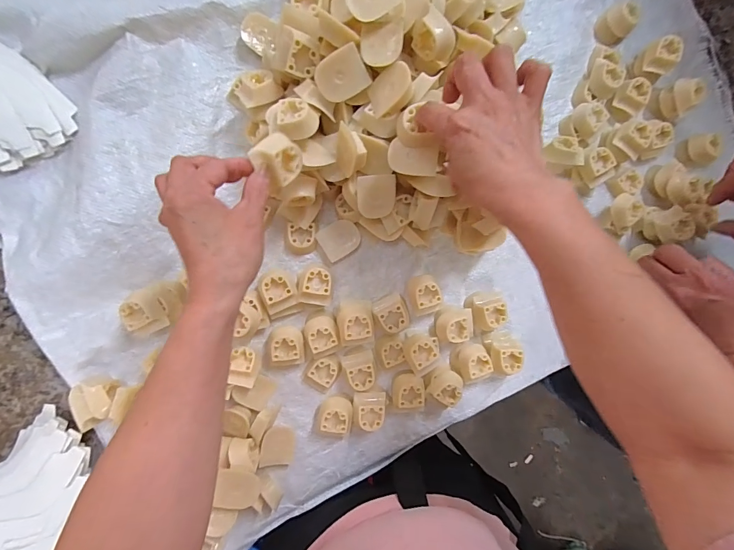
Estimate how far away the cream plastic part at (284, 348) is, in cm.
41.0
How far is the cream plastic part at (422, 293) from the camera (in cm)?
42.7
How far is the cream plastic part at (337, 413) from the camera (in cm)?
42.2
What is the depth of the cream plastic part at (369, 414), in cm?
42.9
